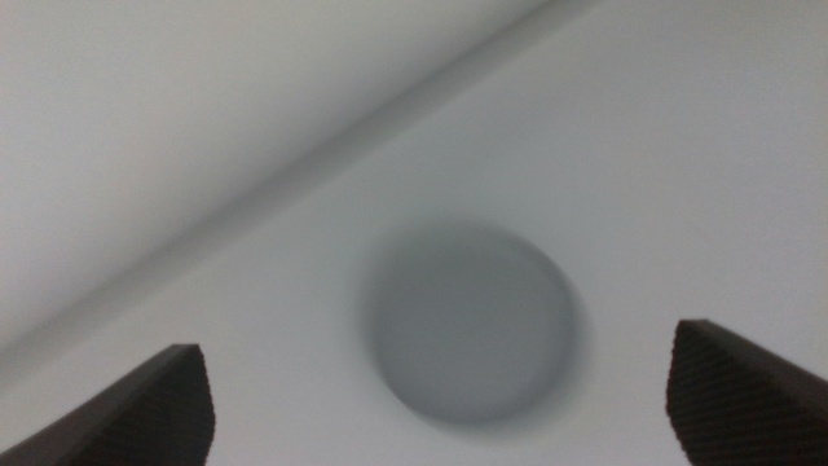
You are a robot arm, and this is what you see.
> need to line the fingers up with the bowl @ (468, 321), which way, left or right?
right
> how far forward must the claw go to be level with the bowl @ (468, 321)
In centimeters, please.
36.7 centimeters
